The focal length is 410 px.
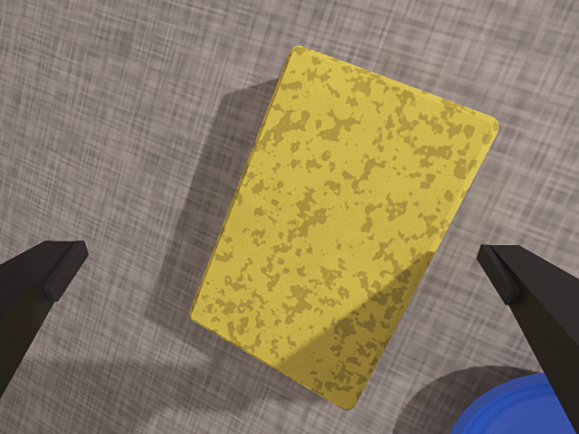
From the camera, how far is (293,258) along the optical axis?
0.135m

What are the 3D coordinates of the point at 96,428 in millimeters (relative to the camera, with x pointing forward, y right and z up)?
(206, -98, -107)

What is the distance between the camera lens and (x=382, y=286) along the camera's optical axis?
12.7 cm

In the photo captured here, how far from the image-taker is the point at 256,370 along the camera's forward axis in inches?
6.91

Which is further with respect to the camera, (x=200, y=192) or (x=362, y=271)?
(x=200, y=192)

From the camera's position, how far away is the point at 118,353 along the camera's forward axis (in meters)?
0.197

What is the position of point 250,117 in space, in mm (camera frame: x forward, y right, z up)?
(165, -16, 40)

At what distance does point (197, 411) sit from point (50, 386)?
87 mm

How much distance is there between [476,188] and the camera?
0.142 meters

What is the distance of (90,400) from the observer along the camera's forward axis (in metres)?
0.206

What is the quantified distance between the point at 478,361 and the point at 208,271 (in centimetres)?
10.3

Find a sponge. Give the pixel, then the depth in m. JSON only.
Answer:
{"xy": [336, 221], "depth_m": 0.130}

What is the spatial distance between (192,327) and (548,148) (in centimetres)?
15.6

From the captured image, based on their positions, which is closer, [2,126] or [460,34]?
[460,34]

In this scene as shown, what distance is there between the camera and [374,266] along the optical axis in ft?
0.418

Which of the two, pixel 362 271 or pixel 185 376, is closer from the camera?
pixel 362 271

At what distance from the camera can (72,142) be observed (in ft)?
0.632

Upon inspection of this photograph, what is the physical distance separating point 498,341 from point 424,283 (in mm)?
32
